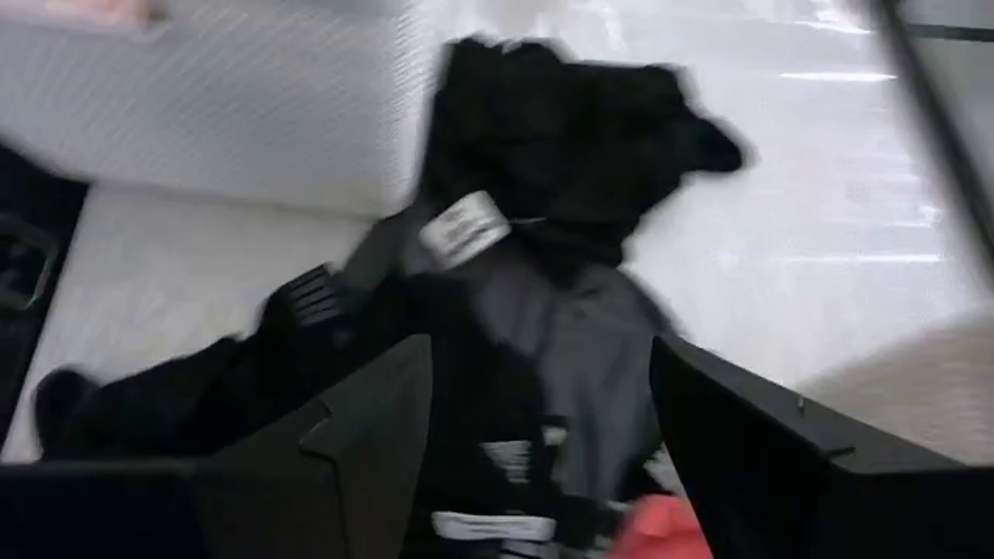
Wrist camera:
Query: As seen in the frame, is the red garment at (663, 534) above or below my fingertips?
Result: The red garment at (663, 534) appears below the fingertips in the frame.
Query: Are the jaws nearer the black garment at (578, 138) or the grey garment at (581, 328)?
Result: closer: the grey garment
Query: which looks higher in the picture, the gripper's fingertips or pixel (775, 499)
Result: The gripper's fingertips are higher in the picture.
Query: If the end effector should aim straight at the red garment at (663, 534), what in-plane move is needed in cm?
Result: Move 8.4 centimetres right and 17.5 centimetres down.
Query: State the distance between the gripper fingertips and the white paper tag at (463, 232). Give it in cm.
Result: Something like 25.3 centimetres.
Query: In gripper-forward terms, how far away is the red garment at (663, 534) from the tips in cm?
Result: 11.5 centimetres in the pointing direction.
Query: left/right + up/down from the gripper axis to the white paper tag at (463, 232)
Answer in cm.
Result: Go 3.2 centimetres left and 3.8 centimetres down.
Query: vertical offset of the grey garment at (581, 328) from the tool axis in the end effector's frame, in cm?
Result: The gripper should go 10.1 centimetres down.
